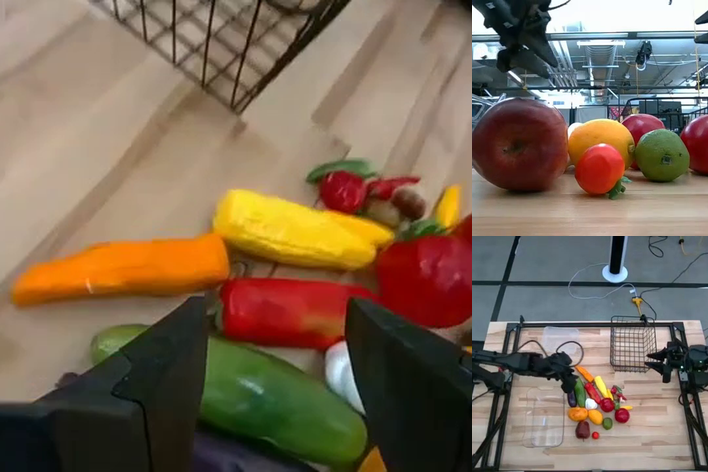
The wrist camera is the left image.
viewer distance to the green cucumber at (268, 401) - 224 millimeters
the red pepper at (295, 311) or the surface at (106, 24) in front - the red pepper at (295, 311)
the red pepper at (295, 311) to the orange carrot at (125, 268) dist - 103 millimeters
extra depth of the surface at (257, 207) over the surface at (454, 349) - 193 millimeters
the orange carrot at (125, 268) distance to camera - 237 millimeters
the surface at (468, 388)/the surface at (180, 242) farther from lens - the surface at (180, 242)
